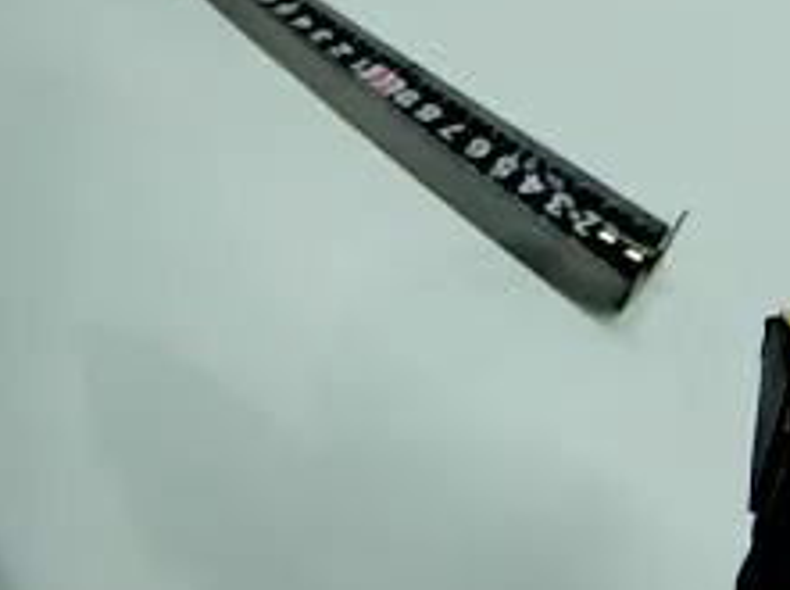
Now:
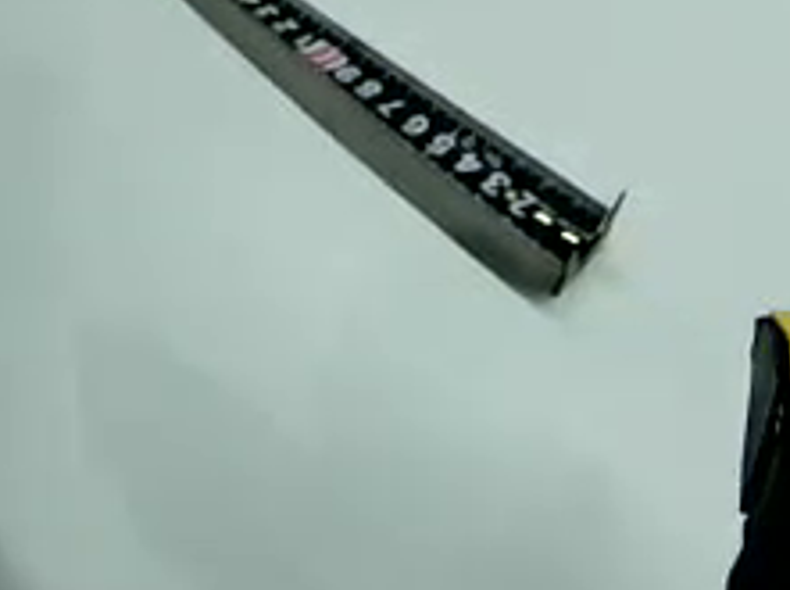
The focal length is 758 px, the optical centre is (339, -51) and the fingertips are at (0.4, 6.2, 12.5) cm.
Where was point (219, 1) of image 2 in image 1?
[270, 25]
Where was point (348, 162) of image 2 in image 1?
[407, 184]
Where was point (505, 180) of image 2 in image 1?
[568, 201]
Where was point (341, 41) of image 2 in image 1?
[398, 64]
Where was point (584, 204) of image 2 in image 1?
[645, 223]
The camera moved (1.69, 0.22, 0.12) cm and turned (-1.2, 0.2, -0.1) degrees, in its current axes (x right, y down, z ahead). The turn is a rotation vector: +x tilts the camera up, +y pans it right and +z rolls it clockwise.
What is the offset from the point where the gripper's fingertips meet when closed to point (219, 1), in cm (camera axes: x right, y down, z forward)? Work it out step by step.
In image 1: (270, 25)
Lens distortion: small
Corrected for the turn = (270, 25) rotated by (1.2, -0.2, 0.1) degrees = (267, 9)
Disparity in x = 267 − 219 = 48 px
Pixels from centre = 267 − 339 = -72 px
Depth = (focal length × move right − pixels from centre × move ahead) ÷ disparity = (758 × 1.69 − (-72) × 0.12) ÷ 48 = (1281.02 − (-8.64)) ÷ 48 = 1289.66 ÷ 48 = 26.9 cm
Right of the camera = (x − centre x) × depth ÷ focal length = (219 − 339) × 26.9 ÷ 758 = -4.3 cm
Down from the camera = (y − centre y) × depth ÷ focal length = (1 − (-51)) × 26.9 ÷ 758 = 1.8 cm
From the fingertips = (right, down, depth) − fingertips = (-4.3, 1.8, 26.9) − (0.4, 6.2, 12.5) = (-4.7, -4.4, 14.4) cm
If I closed now, would that point be between the fingertips? no
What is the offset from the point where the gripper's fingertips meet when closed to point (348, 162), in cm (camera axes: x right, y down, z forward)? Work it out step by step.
In image 1: (407, 184)
Lens distortion: small
Corrected for the turn = (407, 184) rotated by (1.2, -0.2, 0.1) degrees = (404, 167)
Disparity in x = 404 − 348 = 56 px
Pixels from centre = 404 − 339 = 65 px
Depth = (focal length × move right − pixels from centre × move ahead) ÷ disparity = (758 × 1.69 − 65 × 0.12) ÷ 56 = (1281.02 − 7.8) ÷ 56 = 1273.22 ÷ 56 = 22.7 cm
Right of the camera ≈ 0.3 cm
Down from the camera ≈ 6.6 cm
From the fingertips = (right, down, depth) − fingertips = (0.3, 6.6, 22.7) − (0.4, 6.2, 12.5) = (-0.1, 0.4, 10.2) cm
If I closed now, would that point be between the fingertips? no
